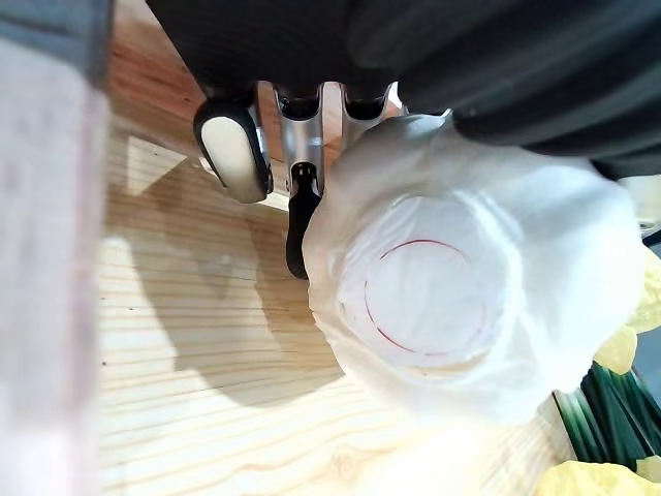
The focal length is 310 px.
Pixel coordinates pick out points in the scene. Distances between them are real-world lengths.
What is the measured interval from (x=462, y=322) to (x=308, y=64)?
0.07m

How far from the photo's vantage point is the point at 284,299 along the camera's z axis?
14.6 cm

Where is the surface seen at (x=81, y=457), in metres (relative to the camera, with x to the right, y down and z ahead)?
(-0.075, 0.058, 0.090)

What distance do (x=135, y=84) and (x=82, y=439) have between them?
141 mm

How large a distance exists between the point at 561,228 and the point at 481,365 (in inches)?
1.42

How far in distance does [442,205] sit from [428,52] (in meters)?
0.03

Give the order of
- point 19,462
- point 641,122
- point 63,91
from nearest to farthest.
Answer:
point 641,122, point 19,462, point 63,91

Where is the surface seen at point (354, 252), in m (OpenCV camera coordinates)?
(0.004, -0.001, 0.083)

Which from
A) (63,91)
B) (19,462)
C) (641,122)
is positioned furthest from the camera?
(63,91)

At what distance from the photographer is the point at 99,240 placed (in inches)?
4.41

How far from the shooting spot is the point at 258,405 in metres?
0.12

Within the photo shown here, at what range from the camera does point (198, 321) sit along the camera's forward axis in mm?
121

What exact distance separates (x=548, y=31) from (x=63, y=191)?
0.469ft

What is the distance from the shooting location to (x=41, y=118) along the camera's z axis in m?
0.11

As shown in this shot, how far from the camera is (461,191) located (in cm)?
7.4

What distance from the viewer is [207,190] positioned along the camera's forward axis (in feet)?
0.47

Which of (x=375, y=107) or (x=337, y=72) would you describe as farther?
(x=375, y=107)

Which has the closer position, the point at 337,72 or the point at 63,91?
the point at 337,72

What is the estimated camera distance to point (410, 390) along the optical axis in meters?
0.08

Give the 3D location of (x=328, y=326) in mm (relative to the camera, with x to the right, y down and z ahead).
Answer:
(-3, 20, 92)

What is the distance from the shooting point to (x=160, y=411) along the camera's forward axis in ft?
0.34

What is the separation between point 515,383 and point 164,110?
173 millimetres

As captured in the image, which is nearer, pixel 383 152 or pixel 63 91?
pixel 383 152
